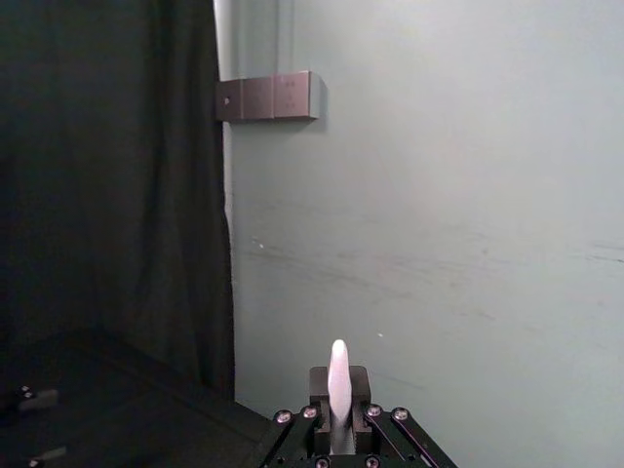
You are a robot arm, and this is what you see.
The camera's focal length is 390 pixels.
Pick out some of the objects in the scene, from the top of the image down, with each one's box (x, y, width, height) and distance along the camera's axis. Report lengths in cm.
1. black curtain: [0, 0, 234, 398], 85.4 cm
2. metal wall switch box: [215, 71, 107, 52], 77.3 cm

